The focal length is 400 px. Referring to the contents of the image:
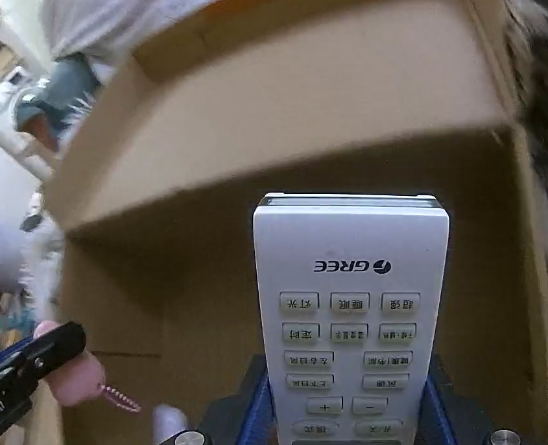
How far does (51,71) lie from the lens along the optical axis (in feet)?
1.811

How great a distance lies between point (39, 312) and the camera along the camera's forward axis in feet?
1.427

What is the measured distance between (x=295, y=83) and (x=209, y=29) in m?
0.147

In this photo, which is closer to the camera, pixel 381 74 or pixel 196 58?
pixel 381 74

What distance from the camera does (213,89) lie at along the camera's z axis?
0.266 metres

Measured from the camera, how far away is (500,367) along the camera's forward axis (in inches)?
7.25

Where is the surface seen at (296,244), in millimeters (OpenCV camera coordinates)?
(5, 5, 90)

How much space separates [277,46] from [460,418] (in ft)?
0.842

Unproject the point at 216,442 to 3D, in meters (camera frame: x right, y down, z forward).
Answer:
(-0.015, 0.048, 0.079)

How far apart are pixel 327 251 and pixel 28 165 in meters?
3.047

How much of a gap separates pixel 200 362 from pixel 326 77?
22.2 centimetres

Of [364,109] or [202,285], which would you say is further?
[202,285]

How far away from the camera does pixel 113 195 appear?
242mm

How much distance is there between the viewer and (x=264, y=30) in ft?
0.971

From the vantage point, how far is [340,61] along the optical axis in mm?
206

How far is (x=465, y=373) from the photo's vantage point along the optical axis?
0.194 meters

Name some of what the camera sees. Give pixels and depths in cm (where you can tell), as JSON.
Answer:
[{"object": "box", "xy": [286, 108], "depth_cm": 19.9}, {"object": "pink beaded chain", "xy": [121, 397]}, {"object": "white GREE remote", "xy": [351, 270], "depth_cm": 9.0}]

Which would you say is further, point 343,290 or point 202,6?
point 202,6
